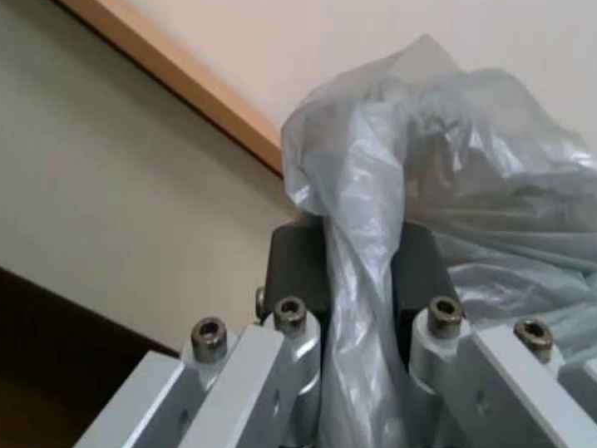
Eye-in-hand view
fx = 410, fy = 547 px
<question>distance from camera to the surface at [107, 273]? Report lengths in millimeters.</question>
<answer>308 millimeters</answer>
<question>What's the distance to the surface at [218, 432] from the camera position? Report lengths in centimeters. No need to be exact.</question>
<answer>7 centimeters</answer>
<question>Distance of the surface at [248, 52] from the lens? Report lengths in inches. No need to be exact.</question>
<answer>23 inches</answer>
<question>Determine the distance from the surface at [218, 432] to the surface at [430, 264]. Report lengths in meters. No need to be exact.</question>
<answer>0.07 meters</answer>
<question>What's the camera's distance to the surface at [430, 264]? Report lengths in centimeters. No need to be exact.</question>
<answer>12 centimeters</answer>
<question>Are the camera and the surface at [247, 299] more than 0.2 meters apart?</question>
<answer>Yes</answer>
